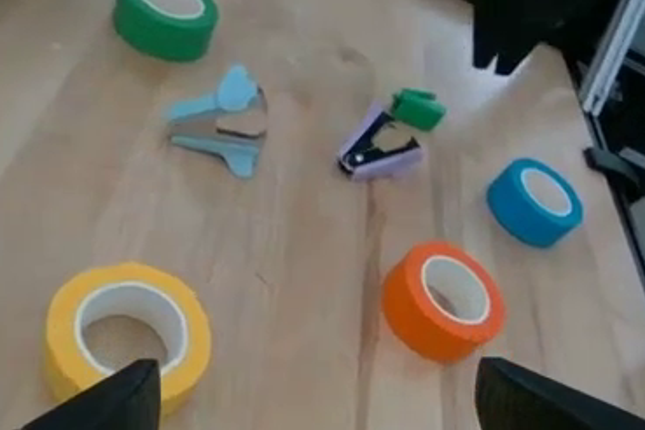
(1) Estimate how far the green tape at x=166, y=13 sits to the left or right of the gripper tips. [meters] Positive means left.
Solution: +0.069
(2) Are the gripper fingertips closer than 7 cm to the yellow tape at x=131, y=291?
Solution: No
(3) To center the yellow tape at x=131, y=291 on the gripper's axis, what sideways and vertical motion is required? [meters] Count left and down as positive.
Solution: +0.063, +0.026
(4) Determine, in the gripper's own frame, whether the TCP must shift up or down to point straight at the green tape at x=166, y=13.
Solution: up
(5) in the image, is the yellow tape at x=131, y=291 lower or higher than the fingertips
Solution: Higher
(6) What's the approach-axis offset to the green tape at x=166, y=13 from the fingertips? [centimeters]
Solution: 27.6
